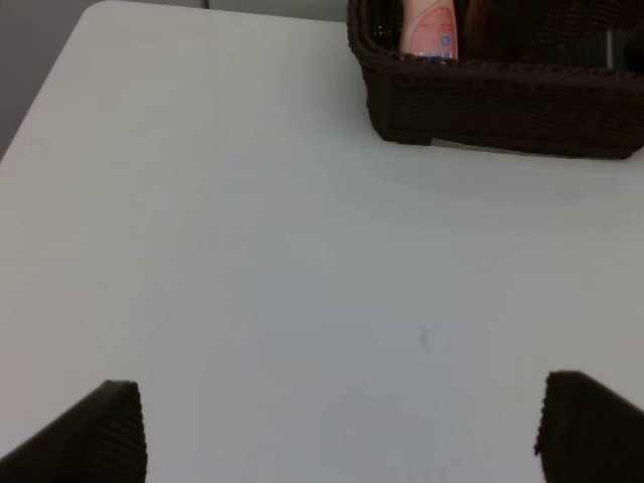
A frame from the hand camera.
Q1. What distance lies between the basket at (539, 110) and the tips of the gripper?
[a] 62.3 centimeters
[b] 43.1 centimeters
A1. [b]

